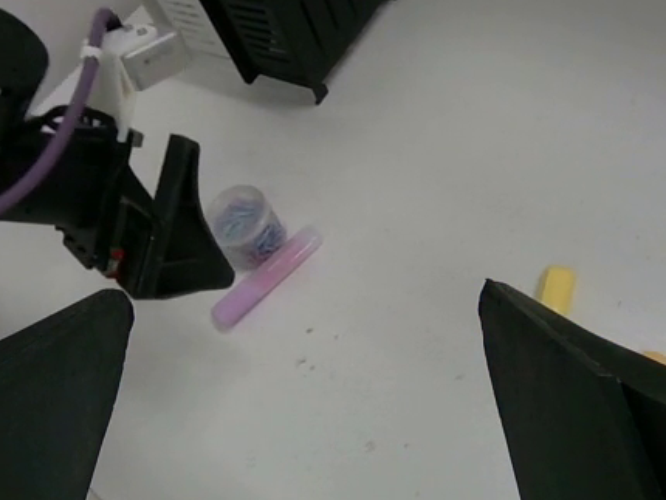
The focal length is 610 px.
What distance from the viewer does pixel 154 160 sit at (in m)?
0.674

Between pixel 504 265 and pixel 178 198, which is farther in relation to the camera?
pixel 504 265

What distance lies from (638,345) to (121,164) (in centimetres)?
36.8

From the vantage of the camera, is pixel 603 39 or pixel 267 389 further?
pixel 603 39

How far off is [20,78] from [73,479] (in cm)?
22.6

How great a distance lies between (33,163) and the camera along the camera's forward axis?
322 mm

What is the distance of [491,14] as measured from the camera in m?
0.634

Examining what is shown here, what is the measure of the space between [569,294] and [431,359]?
0.372 feet

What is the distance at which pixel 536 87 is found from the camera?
1.870ft

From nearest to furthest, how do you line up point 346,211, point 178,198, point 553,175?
point 178,198
point 553,175
point 346,211

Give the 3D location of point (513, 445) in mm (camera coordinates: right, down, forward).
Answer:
(37, 40, 127)

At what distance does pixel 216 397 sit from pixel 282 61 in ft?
1.118

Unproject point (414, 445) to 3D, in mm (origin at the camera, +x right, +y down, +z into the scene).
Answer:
(58, 140, 447)

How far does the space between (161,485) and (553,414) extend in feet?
1.475

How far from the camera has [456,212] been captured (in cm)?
53.0

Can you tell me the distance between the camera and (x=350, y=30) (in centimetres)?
64.1

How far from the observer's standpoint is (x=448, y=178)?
549 millimetres

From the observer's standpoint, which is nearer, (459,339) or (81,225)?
(81,225)

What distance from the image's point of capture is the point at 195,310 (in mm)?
559

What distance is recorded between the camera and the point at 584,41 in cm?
58.0

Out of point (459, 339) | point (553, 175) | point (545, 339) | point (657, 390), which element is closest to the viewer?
point (657, 390)

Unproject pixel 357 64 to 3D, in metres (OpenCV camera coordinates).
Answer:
(0.026, -0.202, 0.656)

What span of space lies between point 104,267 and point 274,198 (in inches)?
9.73
